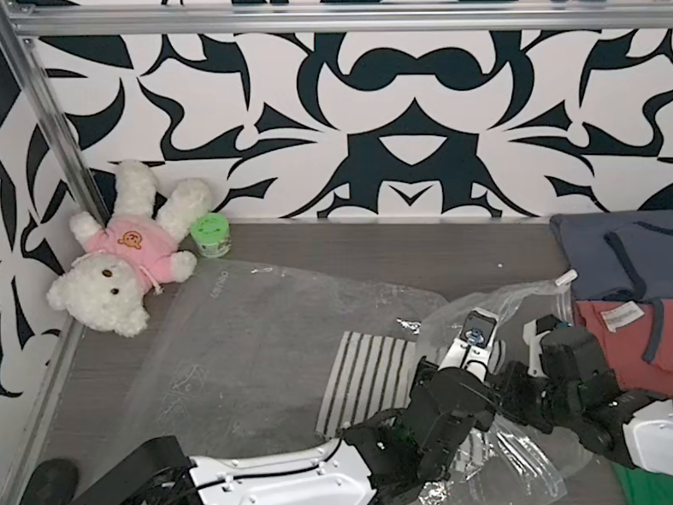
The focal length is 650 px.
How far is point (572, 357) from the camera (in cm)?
71.2
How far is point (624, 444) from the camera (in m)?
0.652
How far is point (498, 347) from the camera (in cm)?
96.9
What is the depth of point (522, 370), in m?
0.822
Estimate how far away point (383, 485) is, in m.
0.590
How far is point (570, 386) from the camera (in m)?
0.713
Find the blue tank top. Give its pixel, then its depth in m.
(632, 254), 1.149 m
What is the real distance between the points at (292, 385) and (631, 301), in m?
0.571
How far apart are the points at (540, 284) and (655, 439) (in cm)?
36.3
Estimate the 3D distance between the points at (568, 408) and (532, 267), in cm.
46.6
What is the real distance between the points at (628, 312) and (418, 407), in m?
0.594
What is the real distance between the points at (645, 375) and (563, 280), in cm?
21.7
